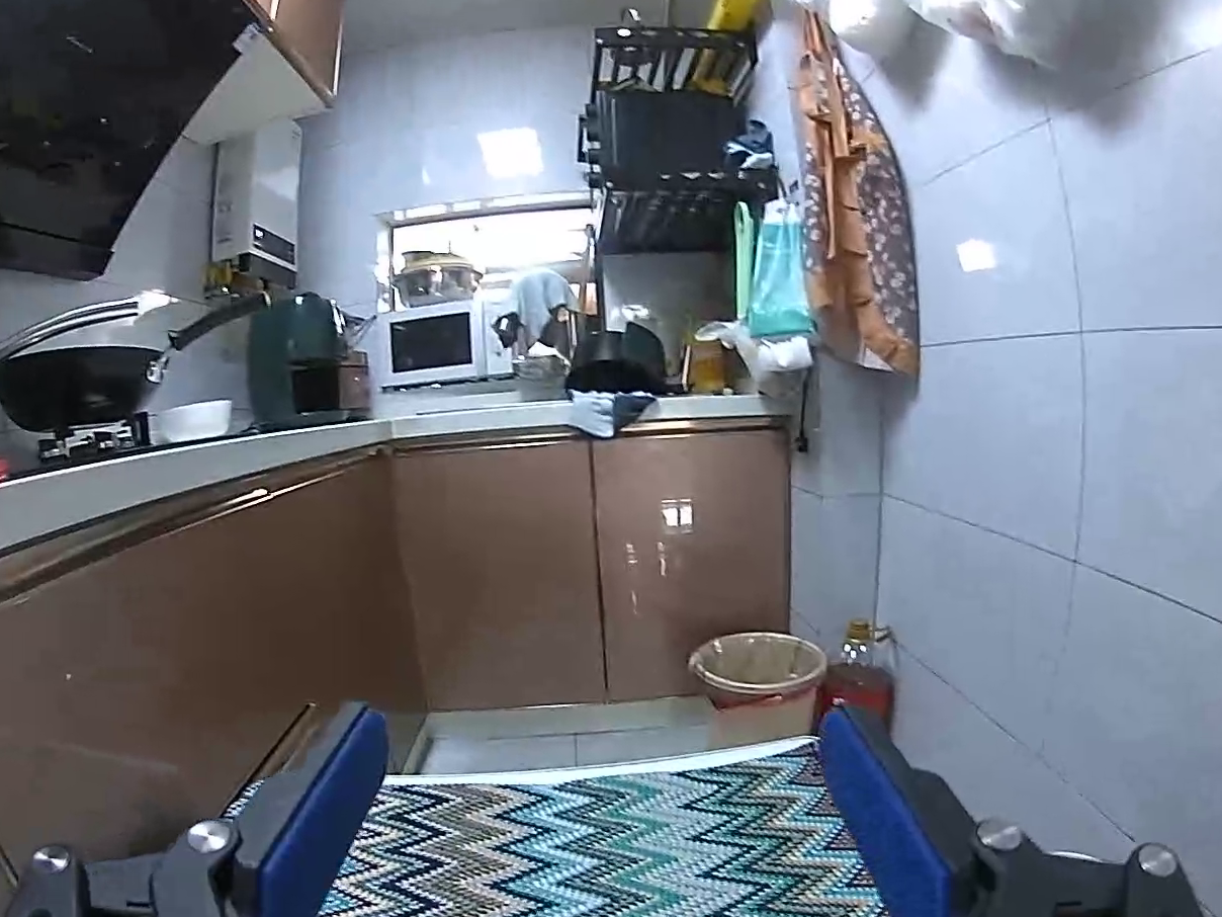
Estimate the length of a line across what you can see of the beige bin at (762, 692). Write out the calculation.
True span: about 23.2 cm
Opposite edges: (707, 695), (824, 675)
Apparent span = sqrt((824 - 707)^2 + (695 - 675)^2) = 119 px
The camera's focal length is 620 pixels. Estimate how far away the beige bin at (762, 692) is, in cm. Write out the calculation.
Depth = focal length * true span / apparent span = 620 * 23.2 / 119 = 120.9 cm
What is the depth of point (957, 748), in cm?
94.2
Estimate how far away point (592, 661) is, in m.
1.469
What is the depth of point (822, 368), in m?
1.168
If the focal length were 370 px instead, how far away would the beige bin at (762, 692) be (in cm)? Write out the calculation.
Depth = focal length * true span / apparent span = 370 * 23.2 / 119 = 72.1 cm
